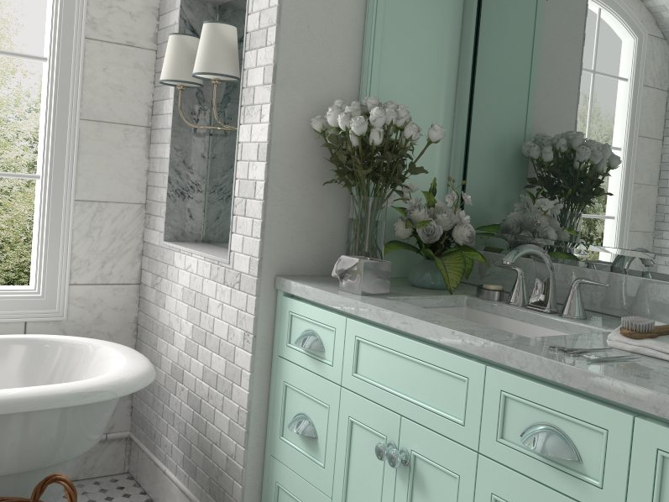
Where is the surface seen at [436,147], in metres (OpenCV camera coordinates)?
(0.40, -0.41, 2.88)

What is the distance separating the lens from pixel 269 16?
2.56 metres

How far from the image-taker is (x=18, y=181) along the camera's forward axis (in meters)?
8.03

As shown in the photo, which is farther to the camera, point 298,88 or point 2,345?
point 2,345

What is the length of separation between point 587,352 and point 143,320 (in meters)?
2.39

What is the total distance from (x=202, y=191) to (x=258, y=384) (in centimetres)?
113

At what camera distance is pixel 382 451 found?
2.02m

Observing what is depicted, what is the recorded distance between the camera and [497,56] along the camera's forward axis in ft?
8.97

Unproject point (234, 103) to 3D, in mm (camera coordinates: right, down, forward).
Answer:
(-432, -638, 3214)

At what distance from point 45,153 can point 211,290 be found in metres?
1.07

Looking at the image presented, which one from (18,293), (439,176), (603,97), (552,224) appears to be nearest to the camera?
(603,97)

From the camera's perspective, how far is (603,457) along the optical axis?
1.48 metres

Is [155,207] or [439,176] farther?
[155,207]

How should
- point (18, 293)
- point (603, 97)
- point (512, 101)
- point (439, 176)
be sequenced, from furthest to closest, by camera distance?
point (18, 293) → point (439, 176) → point (512, 101) → point (603, 97)

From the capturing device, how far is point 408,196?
2684 millimetres

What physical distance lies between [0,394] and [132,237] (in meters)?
1.35

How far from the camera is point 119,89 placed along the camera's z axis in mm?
3457

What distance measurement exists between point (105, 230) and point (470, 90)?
1800 millimetres

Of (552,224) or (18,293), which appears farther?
(18,293)

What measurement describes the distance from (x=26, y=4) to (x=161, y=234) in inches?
224

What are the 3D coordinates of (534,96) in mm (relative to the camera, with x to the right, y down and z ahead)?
(704, -546, 2577)

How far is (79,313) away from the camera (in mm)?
3485

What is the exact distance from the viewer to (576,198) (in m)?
2.42
